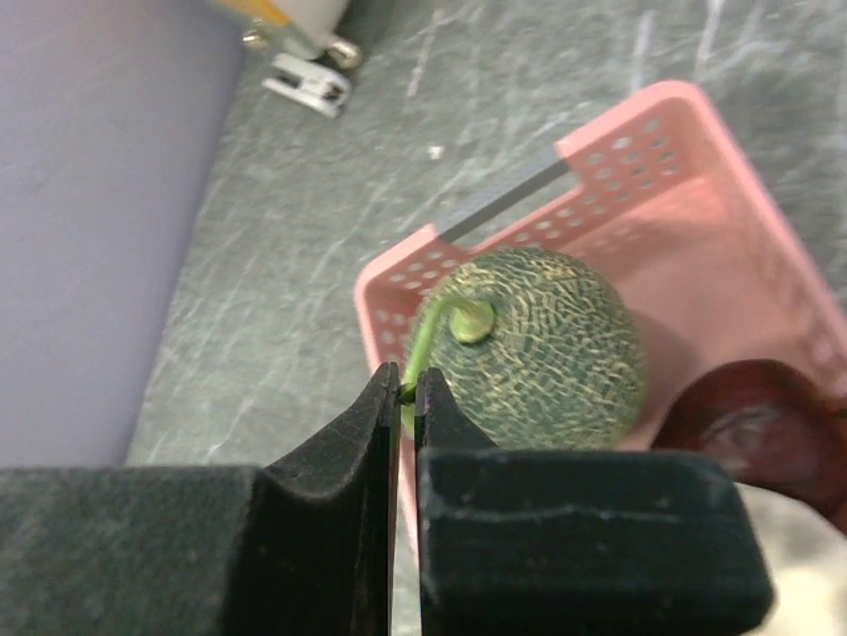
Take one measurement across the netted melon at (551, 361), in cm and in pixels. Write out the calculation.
True size ~ 10.7 cm
Edge pixels: (447, 276), (630, 426)
Apparent size = sqrt((630 - 447)**2 + (426 - 276)**2) = 237 px
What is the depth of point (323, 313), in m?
0.46
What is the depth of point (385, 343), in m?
0.31
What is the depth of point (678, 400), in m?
0.24
